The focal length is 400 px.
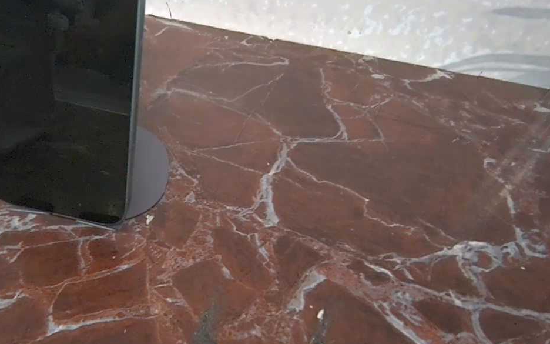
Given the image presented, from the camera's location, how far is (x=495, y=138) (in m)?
0.36

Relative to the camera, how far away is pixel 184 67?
333mm

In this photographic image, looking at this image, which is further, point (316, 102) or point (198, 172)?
point (316, 102)

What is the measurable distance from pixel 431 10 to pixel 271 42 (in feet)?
0.53

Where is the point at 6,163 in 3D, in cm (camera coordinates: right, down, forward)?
(-12.5, -0.4, 16.7)

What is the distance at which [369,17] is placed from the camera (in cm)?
44.1

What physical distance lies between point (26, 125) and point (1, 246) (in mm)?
63

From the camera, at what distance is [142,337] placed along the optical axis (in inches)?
6.49

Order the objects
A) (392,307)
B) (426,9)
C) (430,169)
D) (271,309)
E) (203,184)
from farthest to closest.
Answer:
(426,9), (430,169), (203,184), (392,307), (271,309)

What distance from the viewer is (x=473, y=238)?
0.883 feet

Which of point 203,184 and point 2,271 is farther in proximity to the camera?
point 203,184

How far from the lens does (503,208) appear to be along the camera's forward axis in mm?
299

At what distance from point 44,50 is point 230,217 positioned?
125 mm

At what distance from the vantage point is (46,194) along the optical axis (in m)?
0.17

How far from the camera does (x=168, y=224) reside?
214mm

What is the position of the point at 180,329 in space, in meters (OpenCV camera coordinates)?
(-0.044, 0.068, 0.173)

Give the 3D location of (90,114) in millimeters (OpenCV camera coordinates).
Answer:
(-79, -23, 160)

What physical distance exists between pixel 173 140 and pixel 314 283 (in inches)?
5.03

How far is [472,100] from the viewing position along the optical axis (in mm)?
398

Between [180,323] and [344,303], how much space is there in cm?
8.5

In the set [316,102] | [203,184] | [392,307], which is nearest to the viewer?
[392,307]

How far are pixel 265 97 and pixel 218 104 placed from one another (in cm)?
4.2

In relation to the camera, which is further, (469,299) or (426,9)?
(426,9)
